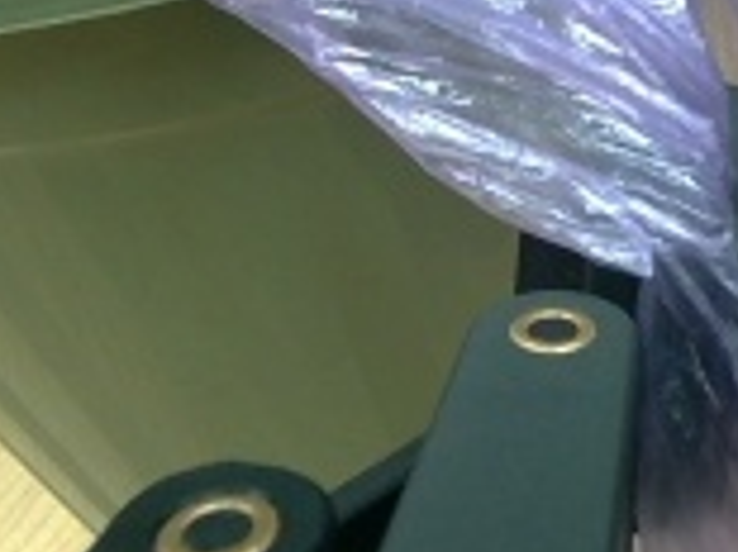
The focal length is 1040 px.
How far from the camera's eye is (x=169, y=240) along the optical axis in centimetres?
14.3

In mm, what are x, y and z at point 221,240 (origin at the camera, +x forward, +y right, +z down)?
(144, -19, -5)

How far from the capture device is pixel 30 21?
0.100m

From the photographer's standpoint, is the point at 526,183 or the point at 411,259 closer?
the point at 526,183

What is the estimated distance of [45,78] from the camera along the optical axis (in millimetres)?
123

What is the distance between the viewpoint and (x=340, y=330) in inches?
6.30

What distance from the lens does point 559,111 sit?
3.59 inches

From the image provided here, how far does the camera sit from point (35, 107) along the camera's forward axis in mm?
126

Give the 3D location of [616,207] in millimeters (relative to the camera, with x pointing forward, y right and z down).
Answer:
(88, 22, -6)

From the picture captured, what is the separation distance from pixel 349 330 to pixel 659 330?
0.260 feet

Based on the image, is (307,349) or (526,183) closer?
(526,183)

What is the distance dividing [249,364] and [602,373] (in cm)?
9.9

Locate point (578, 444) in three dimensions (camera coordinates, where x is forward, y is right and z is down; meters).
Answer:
(0.063, 0.013, 0.010)

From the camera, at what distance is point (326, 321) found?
159 millimetres

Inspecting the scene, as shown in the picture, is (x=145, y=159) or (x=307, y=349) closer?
(x=145, y=159)

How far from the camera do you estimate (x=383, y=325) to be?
6.31 inches

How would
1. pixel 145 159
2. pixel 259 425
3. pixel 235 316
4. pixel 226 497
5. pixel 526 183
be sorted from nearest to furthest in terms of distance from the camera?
pixel 226 497
pixel 526 183
pixel 145 159
pixel 235 316
pixel 259 425

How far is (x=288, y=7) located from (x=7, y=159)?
0.052m

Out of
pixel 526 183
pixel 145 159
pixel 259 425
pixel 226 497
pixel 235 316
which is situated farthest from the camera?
pixel 259 425

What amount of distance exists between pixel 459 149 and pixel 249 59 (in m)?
0.028

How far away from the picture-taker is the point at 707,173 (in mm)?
88

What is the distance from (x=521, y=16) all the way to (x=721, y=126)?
0.070 feet

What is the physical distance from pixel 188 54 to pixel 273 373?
0.226ft
